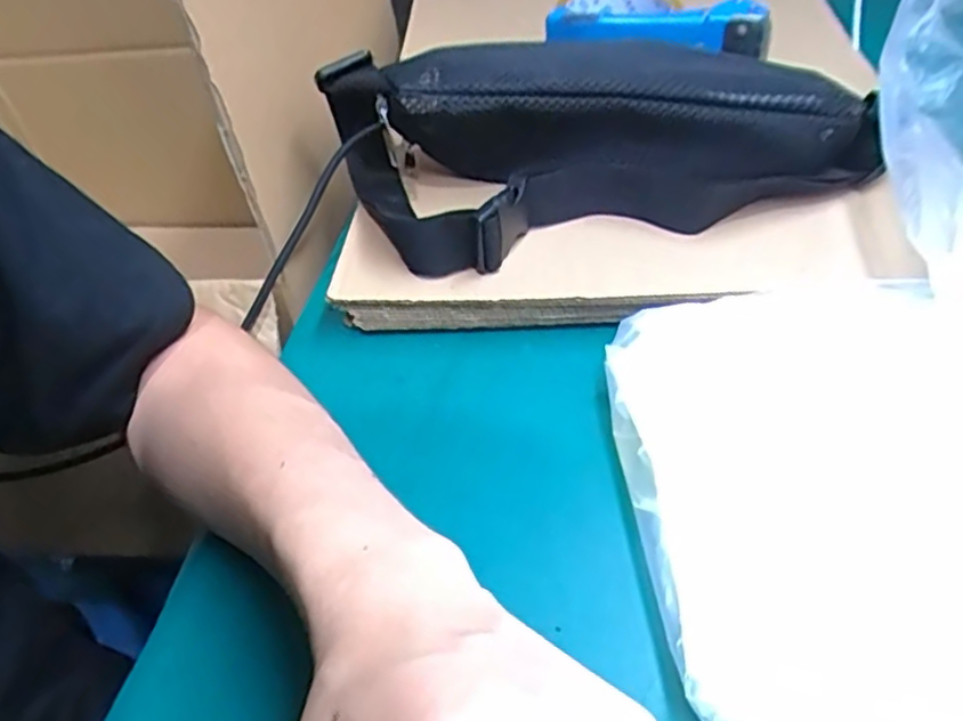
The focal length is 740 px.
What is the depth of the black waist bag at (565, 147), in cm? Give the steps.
Opposite edges: (350, 168), (879, 122)
Physical span ≈ 32.9 cm
Span in pixels = √((879 − 350)² + (168 − 122)²) = 531 px
Depth = focal length × physical span / span in pixels = 740 × 32.9 / 531 = 45.8 cm
